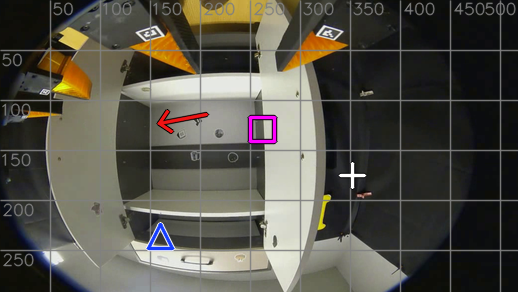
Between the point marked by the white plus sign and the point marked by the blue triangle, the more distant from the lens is the point marked by the white plus sign.
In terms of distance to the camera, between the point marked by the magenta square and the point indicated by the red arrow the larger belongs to the point indicated by the red arrow.
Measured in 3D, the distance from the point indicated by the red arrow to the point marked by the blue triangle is 23 inches.
